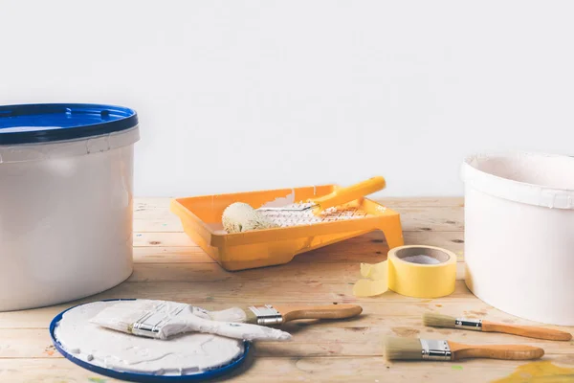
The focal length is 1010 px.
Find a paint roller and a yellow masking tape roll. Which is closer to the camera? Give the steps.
Paint roller: pixel (316, 205), depth ≈ 175.7 cm
Yellow masking tape roll: pixel (410, 273), depth ≈ 151.3 cm
Comparison: 151.3 < 175.7
Closer: yellow masking tape roll
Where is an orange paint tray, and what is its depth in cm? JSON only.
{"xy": [279, 236], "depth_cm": 160.2}
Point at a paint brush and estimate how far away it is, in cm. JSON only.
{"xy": [176, 321], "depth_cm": 134.6}
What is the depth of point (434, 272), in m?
1.509
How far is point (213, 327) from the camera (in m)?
1.340
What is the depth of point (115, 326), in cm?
134.5
